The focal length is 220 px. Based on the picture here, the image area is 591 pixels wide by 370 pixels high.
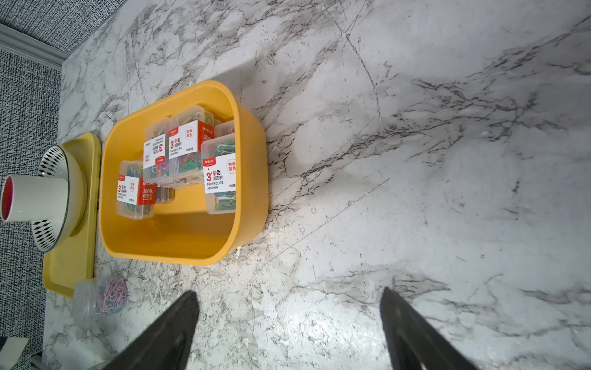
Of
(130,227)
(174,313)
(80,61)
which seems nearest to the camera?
(174,313)

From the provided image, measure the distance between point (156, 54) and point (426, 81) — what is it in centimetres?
42.2

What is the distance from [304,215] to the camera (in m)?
0.23

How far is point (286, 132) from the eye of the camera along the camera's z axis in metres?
0.24

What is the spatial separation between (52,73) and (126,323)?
65.7 centimetres

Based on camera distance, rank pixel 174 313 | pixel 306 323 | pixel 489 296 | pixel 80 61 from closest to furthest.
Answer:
pixel 174 313
pixel 489 296
pixel 306 323
pixel 80 61

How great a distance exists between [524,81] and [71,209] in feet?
2.09

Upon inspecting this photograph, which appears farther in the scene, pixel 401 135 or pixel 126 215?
pixel 126 215

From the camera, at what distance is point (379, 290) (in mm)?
189

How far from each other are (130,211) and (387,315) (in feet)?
1.01

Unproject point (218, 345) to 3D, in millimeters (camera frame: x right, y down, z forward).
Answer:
(-93, 179, 261)

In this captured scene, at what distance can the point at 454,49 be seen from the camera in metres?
0.18

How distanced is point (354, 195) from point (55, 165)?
645 mm

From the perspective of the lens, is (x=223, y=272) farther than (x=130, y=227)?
No

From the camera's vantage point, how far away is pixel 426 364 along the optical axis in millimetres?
71

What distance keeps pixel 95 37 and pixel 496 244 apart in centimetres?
79.0

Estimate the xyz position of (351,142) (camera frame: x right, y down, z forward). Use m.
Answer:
(0.053, -0.038, 0.209)

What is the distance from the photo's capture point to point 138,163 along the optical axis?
11.14 inches

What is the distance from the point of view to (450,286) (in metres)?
0.17

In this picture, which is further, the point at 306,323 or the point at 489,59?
the point at 306,323

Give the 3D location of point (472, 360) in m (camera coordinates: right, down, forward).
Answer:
(0.125, 0.116, 0.160)

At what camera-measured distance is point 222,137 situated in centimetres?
21.0

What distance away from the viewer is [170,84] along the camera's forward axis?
0.35 m
